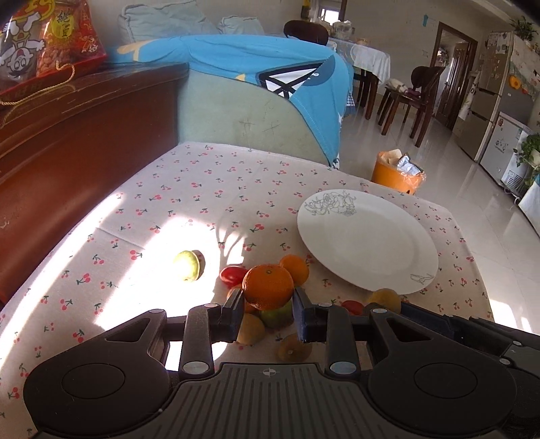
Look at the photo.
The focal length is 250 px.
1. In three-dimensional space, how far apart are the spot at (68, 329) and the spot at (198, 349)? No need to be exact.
21 centimetres
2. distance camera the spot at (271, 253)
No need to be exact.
29 centimetres
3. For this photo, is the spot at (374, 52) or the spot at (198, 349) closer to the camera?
The spot at (198, 349)
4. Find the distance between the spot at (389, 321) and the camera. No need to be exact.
9 centimetres
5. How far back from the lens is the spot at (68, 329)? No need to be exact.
17 centimetres
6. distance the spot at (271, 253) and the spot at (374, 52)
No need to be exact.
251 centimetres
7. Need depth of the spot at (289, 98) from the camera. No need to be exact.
39 centimetres
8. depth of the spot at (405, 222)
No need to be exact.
36 centimetres
